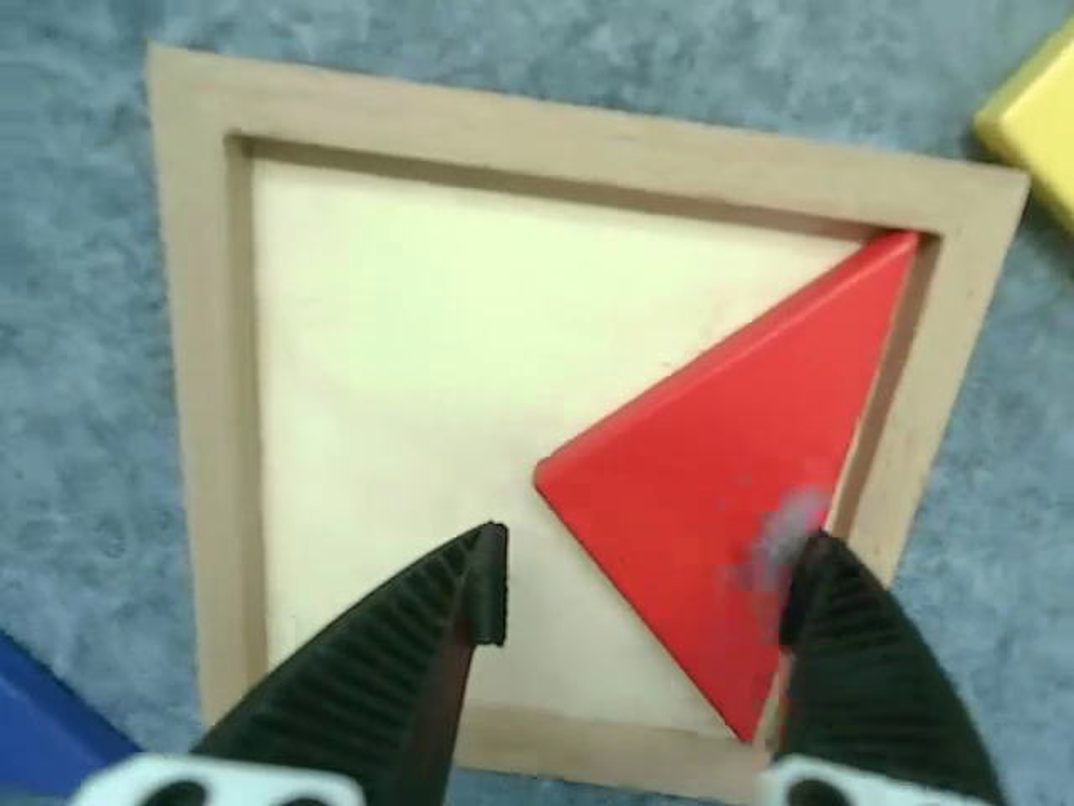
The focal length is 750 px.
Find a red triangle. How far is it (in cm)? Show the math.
Position in the image: (665, 491)
Endpoints: (613, 414), (833, 488)
Apparent span = sqrt((833 - 613)^2 + (488 - 414)^2) = 232 px
Real span ≈ 3.8 cm
Depth = focal length * real span / apparent span = 750 * 3.8 / 232 = 12.3 cm
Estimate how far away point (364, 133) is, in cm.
10.7
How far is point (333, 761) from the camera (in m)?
0.08
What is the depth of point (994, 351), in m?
0.12
